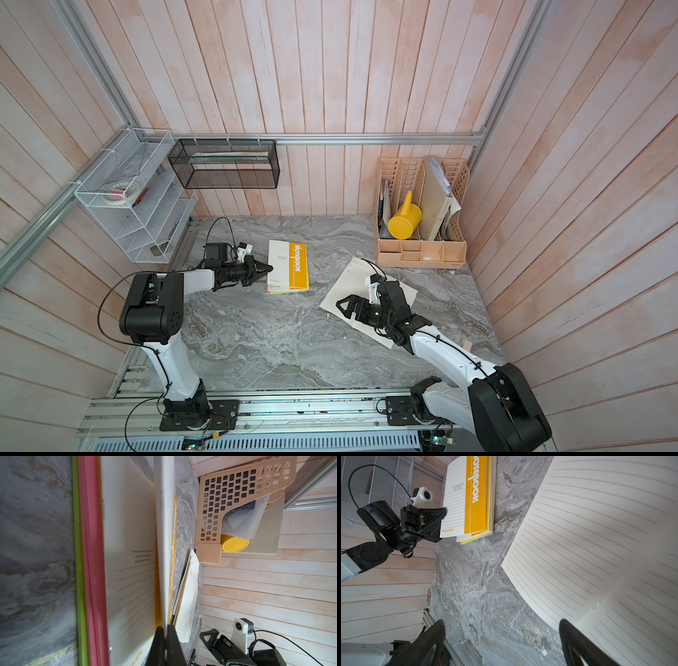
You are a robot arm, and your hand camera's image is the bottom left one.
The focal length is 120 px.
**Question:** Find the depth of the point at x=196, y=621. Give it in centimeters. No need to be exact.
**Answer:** about 63 centimeters

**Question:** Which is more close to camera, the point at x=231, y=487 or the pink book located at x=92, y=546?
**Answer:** the pink book located at x=92, y=546

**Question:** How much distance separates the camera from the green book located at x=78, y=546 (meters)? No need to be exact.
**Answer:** about 0.09 meters

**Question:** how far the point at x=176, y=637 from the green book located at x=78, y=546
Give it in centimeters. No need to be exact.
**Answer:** about 9 centimeters

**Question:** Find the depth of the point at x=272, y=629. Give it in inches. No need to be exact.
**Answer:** about 26 inches

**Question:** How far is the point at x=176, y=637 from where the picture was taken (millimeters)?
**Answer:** about 77 millimeters

